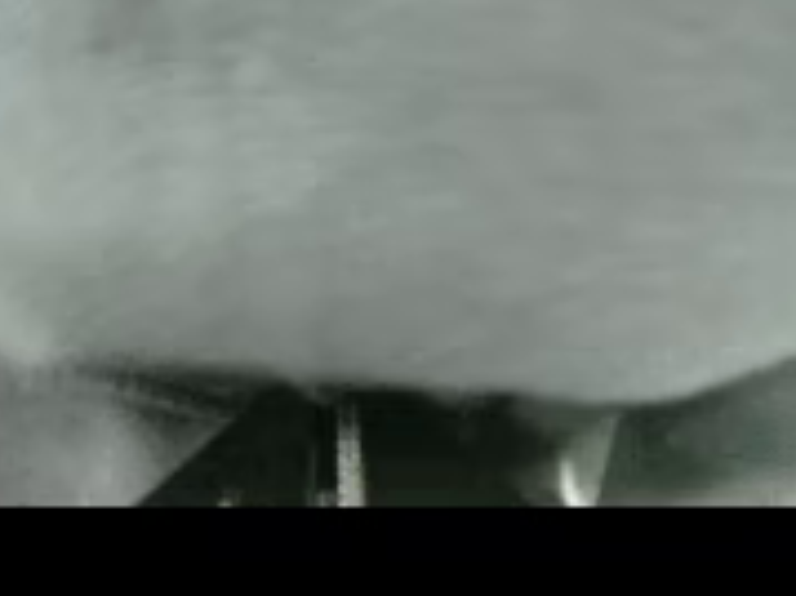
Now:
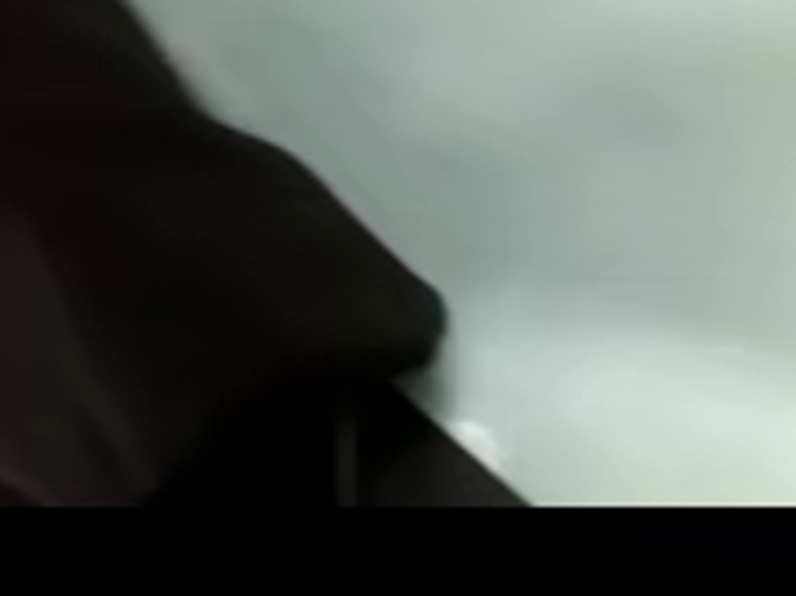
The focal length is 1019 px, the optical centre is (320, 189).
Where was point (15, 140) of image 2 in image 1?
out of view
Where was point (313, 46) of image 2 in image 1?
out of view
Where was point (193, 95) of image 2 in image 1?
out of view
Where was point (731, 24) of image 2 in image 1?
out of view
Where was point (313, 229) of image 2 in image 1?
out of view
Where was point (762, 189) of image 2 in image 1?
out of view
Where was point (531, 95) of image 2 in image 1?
out of view
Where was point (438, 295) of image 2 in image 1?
out of view
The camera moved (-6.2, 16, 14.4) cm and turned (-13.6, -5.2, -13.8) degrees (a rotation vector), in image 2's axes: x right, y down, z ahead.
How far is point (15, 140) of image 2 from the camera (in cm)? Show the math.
Match in image 1: out of view, so can't triangulate
Depth by eye ≈ 16.2 cm
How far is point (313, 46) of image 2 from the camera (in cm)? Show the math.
Match in image 1: out of view, so can't triangulate
Depth by eye ≈ 15.4 cm
